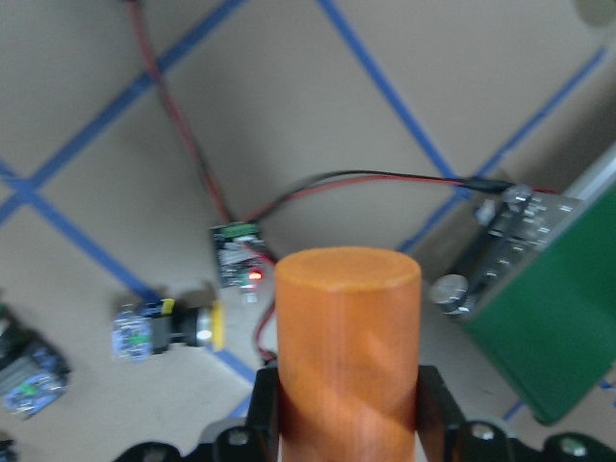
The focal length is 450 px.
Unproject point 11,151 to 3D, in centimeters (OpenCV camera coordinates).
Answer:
(-19.8, -5.4, 29.4)

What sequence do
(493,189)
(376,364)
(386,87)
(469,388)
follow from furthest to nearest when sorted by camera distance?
(469,388) > (493,189) > (386,87) > (376,364)

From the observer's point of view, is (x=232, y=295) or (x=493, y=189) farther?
(x=493, y=189)

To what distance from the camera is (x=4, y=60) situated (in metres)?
0.281

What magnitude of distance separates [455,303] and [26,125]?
323 millimetres

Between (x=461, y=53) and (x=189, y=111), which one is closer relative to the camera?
(x=189, y=111)

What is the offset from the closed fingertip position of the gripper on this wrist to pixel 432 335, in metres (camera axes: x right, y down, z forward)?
(0.102, 0.039, 0.259)

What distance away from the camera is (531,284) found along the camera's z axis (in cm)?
34.5

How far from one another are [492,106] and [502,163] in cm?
5.1

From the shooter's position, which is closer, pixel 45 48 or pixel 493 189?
pixel 45 48

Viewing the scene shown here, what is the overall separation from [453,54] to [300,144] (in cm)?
14.8

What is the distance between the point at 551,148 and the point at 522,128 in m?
0.040

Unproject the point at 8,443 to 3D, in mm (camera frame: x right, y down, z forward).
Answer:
(-229, 160, 336)

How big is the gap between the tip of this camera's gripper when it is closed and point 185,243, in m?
0.215

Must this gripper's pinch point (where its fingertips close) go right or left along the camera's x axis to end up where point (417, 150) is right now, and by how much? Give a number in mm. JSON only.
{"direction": "right", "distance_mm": 77}

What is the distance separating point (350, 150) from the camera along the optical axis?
359mm

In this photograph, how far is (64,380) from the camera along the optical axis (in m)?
0.324

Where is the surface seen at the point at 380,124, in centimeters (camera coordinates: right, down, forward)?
(5.7, -8.7, 36.1)

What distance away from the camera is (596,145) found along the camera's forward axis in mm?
424

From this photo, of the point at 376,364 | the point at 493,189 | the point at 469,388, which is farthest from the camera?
the point at 469,388

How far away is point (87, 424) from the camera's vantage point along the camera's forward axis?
35.2cm

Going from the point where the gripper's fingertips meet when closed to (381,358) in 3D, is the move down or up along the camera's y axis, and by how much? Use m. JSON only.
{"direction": "up", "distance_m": 0.022}

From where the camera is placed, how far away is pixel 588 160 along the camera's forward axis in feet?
1.394

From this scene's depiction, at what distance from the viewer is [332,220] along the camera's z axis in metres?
0.368

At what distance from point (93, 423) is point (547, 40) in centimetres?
49.4

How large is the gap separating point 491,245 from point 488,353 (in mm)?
86

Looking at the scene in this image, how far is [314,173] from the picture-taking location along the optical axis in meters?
0.355
